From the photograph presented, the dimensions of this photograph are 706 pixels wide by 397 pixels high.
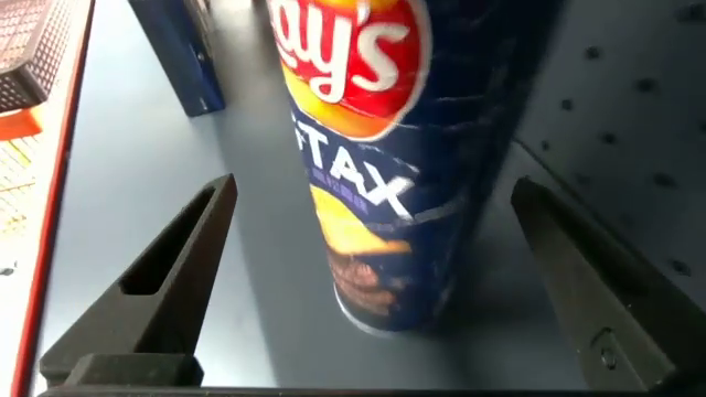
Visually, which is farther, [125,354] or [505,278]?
[505,278]

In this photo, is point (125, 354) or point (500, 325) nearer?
point (125, 354)

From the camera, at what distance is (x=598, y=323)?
0.267 ft

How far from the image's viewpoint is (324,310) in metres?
0.221

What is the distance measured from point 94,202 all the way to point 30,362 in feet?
0.403

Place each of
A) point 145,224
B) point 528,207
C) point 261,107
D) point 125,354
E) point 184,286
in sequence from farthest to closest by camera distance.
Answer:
point 261,107, point 145,224, point 528,207, point 184,286, point 125,354

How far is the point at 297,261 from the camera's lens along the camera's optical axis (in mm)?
244

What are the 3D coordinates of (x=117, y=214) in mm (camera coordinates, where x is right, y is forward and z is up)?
(-184, 280, -14)

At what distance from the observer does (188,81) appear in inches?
11.77

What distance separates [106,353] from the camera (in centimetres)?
6.4

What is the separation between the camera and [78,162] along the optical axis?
1.051 feet

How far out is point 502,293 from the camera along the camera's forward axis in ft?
0.727

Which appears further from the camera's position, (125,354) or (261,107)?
(261,107)

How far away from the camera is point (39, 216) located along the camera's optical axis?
280mm

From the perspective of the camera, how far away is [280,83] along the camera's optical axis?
1.241 ft

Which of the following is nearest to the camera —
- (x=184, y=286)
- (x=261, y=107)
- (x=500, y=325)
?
(x=184, y=286)

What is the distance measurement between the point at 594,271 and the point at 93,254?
0.977ft

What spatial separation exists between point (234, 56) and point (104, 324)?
0.405 meters

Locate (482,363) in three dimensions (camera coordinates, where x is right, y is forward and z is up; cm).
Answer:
(6.8, 19.8, -9.0)

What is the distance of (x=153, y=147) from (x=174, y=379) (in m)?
0.318

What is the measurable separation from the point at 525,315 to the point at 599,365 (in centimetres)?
14.3

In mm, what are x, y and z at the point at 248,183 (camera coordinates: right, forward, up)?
(-86, 293, 10)

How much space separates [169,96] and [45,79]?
36.9 centimetres
